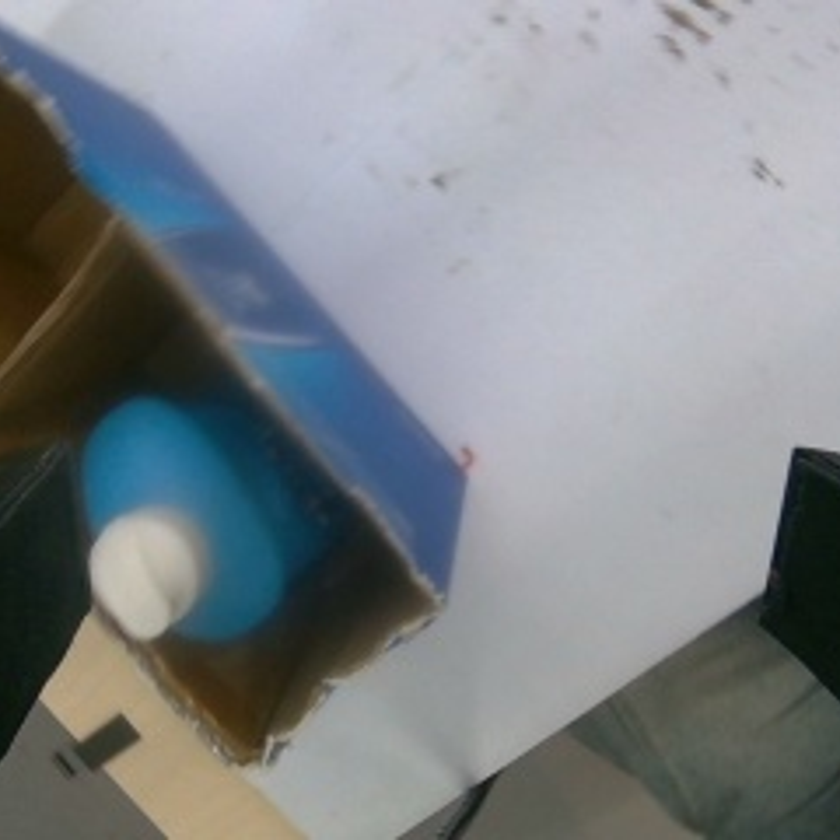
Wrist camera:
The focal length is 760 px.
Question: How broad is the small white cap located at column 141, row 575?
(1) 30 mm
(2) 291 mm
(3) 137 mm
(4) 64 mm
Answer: (1)

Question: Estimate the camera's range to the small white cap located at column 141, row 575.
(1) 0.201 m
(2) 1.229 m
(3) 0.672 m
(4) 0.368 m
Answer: (1)

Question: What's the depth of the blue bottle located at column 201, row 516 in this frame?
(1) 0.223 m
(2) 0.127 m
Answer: (1)

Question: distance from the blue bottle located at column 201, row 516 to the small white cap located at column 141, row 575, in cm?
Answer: 2.8 cm.

